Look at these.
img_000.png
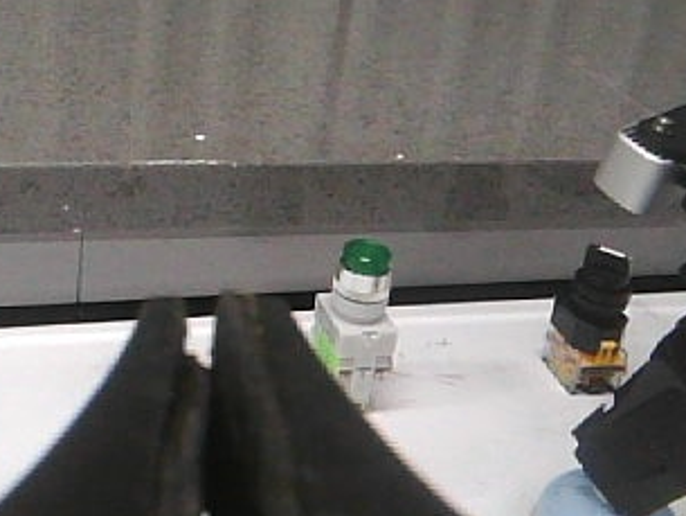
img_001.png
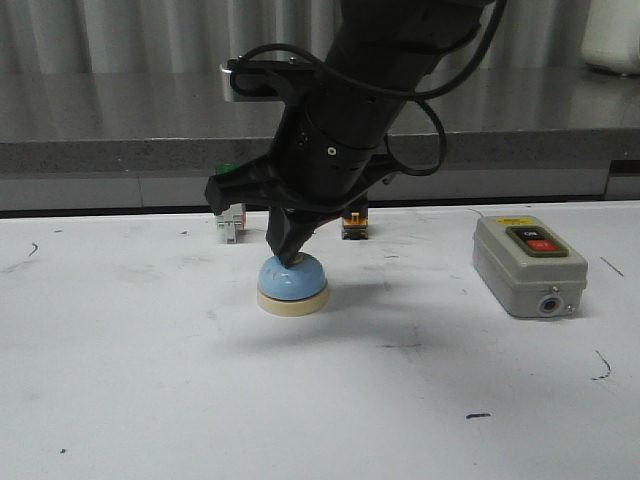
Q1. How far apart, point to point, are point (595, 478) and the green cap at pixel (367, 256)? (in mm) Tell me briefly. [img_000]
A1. Looks like 139 mm.

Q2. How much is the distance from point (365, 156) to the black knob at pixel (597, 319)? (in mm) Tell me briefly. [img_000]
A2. ~144 mm

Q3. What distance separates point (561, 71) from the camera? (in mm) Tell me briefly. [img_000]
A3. 789 mm from the camera.

